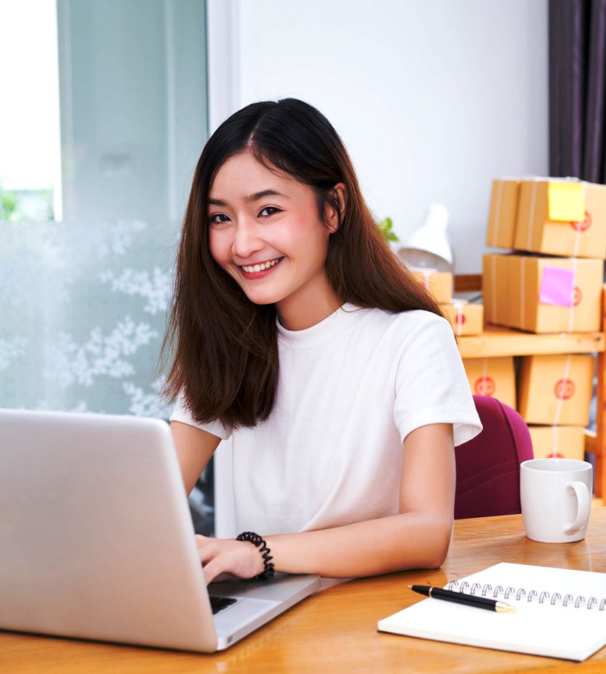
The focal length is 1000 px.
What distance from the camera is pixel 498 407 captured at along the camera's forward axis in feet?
4.98

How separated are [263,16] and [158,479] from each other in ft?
8.07

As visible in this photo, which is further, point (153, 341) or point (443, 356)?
point (153, 341)

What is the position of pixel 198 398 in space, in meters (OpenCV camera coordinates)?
(-0.15, 0.09, 1.43)

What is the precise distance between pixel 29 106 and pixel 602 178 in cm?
173

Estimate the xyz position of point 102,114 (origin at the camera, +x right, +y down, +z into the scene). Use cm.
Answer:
(-57, -63, 284)

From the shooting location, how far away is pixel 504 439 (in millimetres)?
1503

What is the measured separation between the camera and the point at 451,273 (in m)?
2.90

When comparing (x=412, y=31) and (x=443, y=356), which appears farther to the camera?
(x=412, y=31)

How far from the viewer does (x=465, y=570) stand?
3.56 ft

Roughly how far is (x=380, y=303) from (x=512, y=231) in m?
1.65

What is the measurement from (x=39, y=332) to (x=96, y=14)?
91 centimetres

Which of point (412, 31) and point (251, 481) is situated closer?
point (251, 481)

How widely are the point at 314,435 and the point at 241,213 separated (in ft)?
1.09

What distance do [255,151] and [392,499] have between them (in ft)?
1.70

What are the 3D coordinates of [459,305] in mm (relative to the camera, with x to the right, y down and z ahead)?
(439, -87, 2807)

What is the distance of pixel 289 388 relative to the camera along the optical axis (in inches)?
57.4

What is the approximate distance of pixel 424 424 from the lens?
1244mm

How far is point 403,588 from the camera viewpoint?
3.38 feet

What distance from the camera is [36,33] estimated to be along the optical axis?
2.76 m

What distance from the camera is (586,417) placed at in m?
2.95
